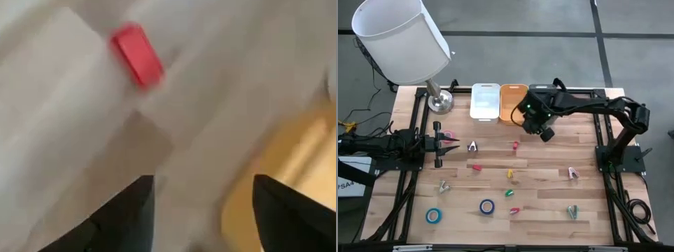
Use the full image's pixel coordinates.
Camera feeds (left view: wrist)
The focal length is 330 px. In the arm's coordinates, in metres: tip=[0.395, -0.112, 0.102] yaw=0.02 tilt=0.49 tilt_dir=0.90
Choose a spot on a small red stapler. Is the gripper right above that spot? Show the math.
Small red stapler: pixel (139, 54)
Going straight down, the gripper lands at: (139, 161)
Offset right in the picture ~ -0.005 m
Offset up in the picture ~ 0.065 m
Picture right, in the arm's axes = (cos(yaw), sin(yaw)) = (cos(0.02), sin(0.02)) = (1.000, 0.020)
Picture up, in the arm's axes = (-sin(yaw), cos(yaw)) = (-0.020, 1.000)
Move = offset right * picture right + offset up * picture up = -0.005 * (1.000, 0.020) + 0.065 * (-0.020, 1.000) = (-0.006, 0.065) m
Target = tip + move = (0.395, -0.112) + (-0.006, 0.065) = (0.389, -0.047) m
Length of the move = sqrt((-0.006)**2 + 0.065**2) = 0.065 m
Lined up (within 0.02 m)? 0.065 >= 0.02, so no
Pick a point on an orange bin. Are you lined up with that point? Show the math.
Orange bin: pixel (332, 192)
Going straight down, the gripper lands at: (139, 161)
Offset right in the picture ~ 0.156 m
Offset up in the picture ~ -0.028 m
Picture right, in the arm's axes = (cos(yaw), sin(yaw)) = (cos(0.02), sin(0.02)) = (1.000, 0.020)
Picture up, in the arm's axes = (-sin(yaw), cos(yaw)) = (-0.020, 1.000)
Move = offset right * picture right + offset up * picture up = 0.156 * (1.000, 0.020) + (-0.028) * (-0.020, 1.000) = (0.157, -0.025) m
Target = tip + move = (0.395, -0.112) + (0.157, -0.025) = (0.552, -0.137) m
Length of the move = sqrt(0.157**2 + (-0.025)**2) = 0.159 m
Lined up (within 0.02 m)? 0.159 >= 0.02, so no
